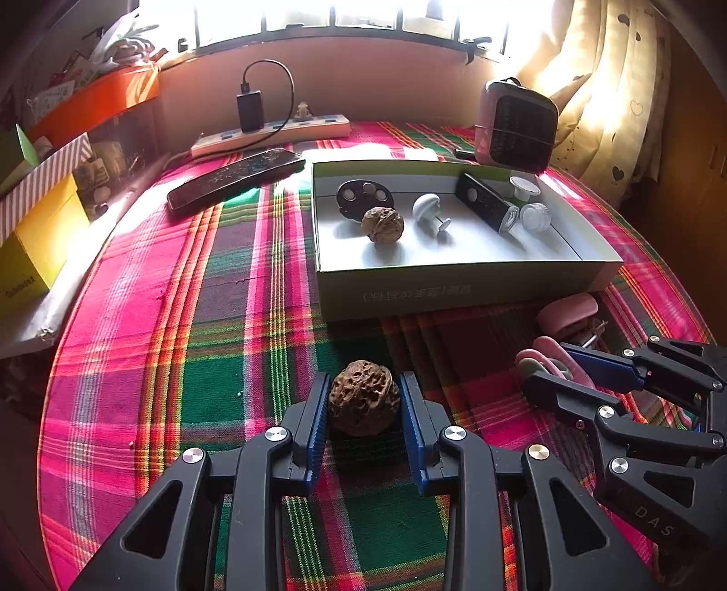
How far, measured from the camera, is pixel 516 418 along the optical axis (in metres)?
0.118

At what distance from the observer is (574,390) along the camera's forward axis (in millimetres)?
94

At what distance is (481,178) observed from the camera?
9.56 inches

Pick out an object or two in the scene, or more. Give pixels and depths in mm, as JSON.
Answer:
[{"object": "plaid tablecloth", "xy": [191, 318], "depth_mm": 150}, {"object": "dark wrinkled walnut", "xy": [364, 397], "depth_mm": 101}]

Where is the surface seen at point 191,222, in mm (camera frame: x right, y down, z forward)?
(-160, -80, 217)

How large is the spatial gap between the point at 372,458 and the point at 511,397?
0.077 m

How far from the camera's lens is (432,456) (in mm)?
72

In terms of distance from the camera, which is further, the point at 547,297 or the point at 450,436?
the point at 547,297

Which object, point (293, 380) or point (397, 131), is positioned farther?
point (397, 131)

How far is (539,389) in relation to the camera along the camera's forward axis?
4.39 inches

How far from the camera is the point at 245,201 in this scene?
239 mm

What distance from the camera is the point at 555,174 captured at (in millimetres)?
379

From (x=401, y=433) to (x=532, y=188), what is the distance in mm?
251

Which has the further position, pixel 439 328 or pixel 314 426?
pixel 439 328

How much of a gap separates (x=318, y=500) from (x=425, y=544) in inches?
1.92

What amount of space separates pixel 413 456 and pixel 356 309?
0.082m

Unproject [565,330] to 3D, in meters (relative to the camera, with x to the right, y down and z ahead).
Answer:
(0.122, 0.013, 0.137)

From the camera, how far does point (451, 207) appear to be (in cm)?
23.6
